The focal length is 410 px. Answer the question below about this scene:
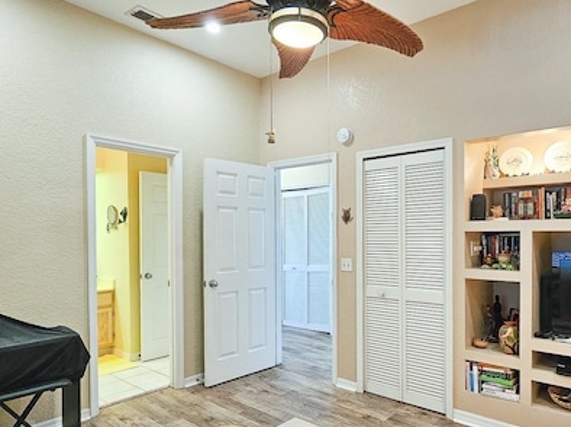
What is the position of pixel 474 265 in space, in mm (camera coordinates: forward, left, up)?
(2947, -1469, -405)

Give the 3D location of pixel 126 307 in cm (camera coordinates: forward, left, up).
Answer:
(482, 176, -109)

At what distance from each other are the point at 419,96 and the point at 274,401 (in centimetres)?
284

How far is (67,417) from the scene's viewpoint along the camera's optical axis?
9.61 feet

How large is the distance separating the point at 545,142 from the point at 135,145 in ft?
10.8

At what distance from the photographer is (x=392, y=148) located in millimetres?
3368

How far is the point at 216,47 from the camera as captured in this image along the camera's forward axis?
12.9 feet

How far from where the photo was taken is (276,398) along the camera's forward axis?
3.50m

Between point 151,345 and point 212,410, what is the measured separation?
1.66 metres

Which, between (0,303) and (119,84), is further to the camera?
(119,84)

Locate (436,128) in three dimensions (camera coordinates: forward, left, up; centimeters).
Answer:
(310, -120, 67)

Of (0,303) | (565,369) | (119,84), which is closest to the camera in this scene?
(565,369)

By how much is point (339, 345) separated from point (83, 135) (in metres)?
2.78

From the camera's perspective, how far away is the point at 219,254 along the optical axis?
3984 mm

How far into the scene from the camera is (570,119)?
8.03 feet

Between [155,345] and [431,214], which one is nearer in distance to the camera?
[431,214]

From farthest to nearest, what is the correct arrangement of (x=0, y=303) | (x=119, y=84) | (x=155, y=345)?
1. (x=155, y=345)
2. (x=119, y=84)
3. (x=0, y=303)

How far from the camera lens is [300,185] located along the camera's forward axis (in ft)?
20.8

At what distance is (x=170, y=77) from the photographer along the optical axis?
3.94 m

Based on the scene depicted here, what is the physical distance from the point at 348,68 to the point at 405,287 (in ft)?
6.67

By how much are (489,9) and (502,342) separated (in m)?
2.43

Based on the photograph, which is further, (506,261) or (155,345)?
(155,345)

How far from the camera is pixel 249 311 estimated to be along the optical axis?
13.7ft
